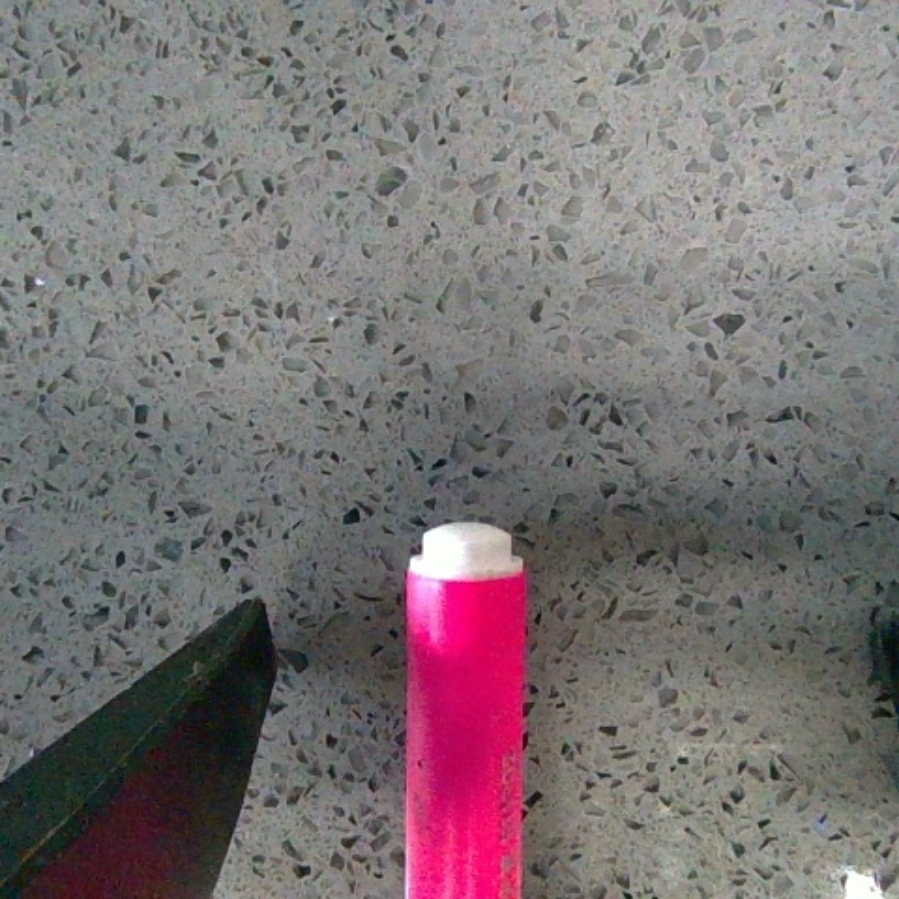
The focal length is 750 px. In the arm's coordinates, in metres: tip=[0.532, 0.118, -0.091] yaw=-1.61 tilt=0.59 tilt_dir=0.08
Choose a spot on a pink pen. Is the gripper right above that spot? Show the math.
Pink pen: at (465, 585)
Spot straight below the gripper: (564, 622)
Gap right in the image ≈ -0.012 m
Gap up in the image ≈ 0.007 m
Image right, in the arm's axes = (cos(yaw), sin(yaw)) = (cos(-1.61), sin(-1.61)) = (-0.039, -0.999)
Image up, in the arm's axes = (-sin(yaw), cos(yaw)) = (0.999, -0.039)
Move = gap right × image right + gap up × image up = -0.012 × (-0.039, -0.999) + 0.007 × (0.999, -0.039) = (0.007, 0.012) m
Goal = tip + move = (0.532, 0.118) + (0.007, 0.012) = (0.539, 0.130) m
Length of the move = √(0.007² + 0.012²) = 0.014 m
Lined up (within 0.02 m)? 0.014 < 0.02, so yes
